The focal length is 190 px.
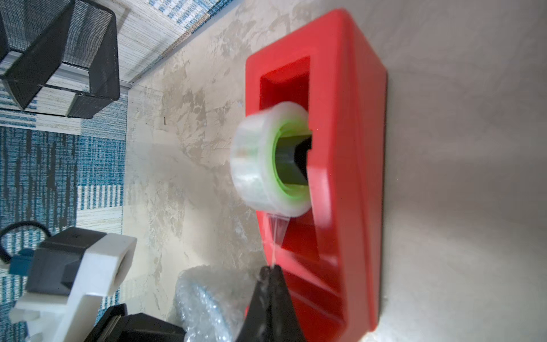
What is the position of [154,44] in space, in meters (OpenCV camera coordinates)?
(-0.238, -0.241, 0.393)

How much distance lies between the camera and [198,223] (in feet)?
0.921

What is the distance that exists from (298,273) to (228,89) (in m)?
0.206

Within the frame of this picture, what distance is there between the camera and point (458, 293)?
0.098 m

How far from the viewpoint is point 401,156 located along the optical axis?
0.115m

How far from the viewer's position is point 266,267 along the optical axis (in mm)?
92

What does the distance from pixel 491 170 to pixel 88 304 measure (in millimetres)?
256

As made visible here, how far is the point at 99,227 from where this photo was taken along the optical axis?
2.055 ft

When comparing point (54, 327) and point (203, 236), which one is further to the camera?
point (203, 236)

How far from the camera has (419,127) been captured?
110 millimetres

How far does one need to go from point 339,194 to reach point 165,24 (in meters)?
0.407

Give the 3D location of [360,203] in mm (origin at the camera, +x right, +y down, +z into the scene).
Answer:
(46, 16, 96)

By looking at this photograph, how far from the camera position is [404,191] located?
0.114 meters

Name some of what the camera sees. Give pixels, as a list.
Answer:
- tape strip [276,236]

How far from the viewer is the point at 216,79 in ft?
0.833

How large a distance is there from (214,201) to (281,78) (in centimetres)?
18.6

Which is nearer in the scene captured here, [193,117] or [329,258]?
[329,258]

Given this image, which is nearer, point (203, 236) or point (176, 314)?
point (176, 314)
